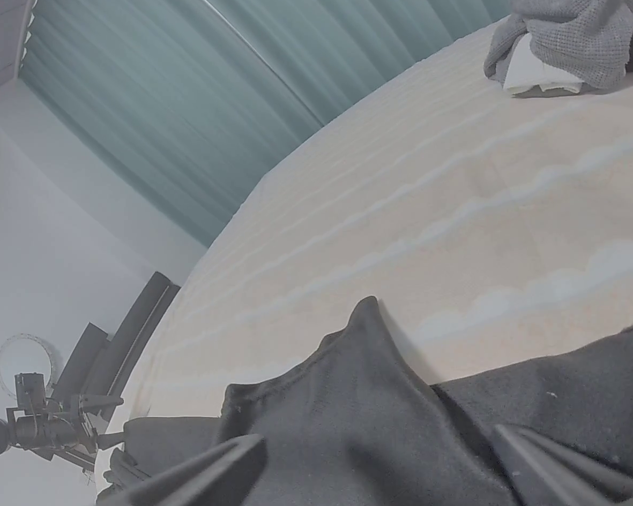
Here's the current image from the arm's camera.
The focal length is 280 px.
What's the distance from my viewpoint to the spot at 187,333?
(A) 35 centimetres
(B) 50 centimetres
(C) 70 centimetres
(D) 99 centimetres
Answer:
B
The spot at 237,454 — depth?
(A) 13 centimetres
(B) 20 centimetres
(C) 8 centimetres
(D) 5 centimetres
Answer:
C
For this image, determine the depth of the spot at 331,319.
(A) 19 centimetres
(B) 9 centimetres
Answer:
A
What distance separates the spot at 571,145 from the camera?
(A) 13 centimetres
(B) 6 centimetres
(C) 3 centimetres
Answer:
A
